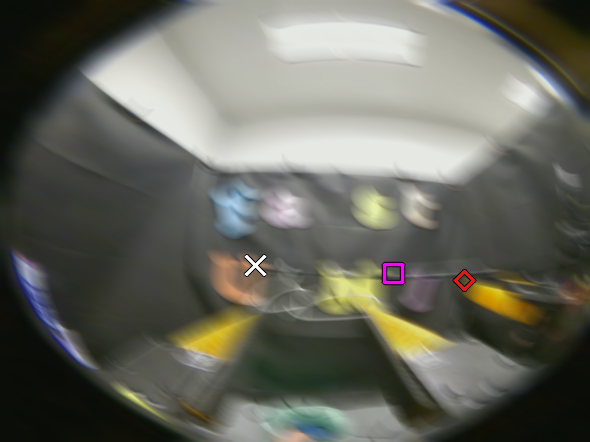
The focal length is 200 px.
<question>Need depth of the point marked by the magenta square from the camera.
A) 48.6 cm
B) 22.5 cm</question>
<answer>A</answer>
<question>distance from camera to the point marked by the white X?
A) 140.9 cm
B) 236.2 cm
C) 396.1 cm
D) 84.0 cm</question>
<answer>D</answer>
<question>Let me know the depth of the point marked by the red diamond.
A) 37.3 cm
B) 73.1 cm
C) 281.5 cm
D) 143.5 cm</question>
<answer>B</answer>
